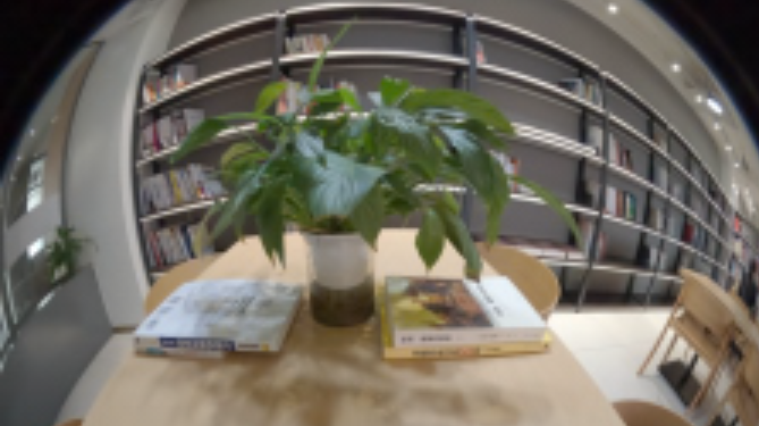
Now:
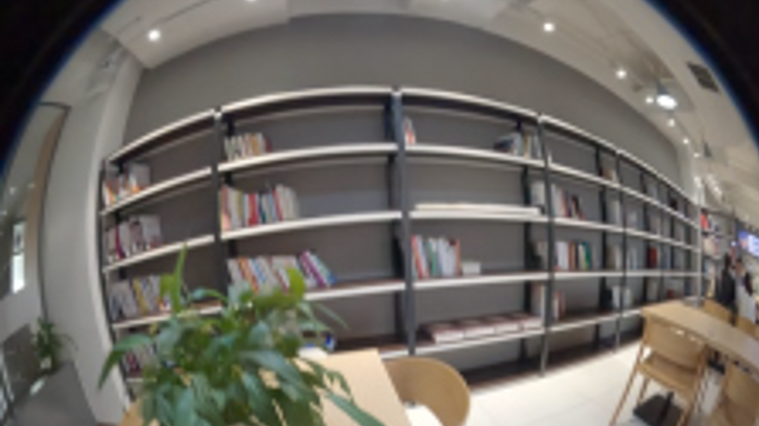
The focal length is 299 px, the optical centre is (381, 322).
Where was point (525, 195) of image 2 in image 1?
[582, 137]
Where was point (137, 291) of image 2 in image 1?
[173, 182]
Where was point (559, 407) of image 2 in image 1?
[593, 344]
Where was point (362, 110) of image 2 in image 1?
[432, 29]
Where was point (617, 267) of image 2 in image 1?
[658, 229]
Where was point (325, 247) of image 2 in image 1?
hidden
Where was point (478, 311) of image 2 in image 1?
[526, 234]
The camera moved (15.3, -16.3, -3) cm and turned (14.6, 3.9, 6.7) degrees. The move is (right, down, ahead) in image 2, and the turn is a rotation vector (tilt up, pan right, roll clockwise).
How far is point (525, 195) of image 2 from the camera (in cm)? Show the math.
In image 1: (582, 137)
Lens distortion: too large to triangulate
Depth ≈ 195.9 cm
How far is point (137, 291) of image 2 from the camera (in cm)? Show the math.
In image 1: (173, 182)
Lens distortion: too large to triangulate
Depth ≈ 152.1 cm
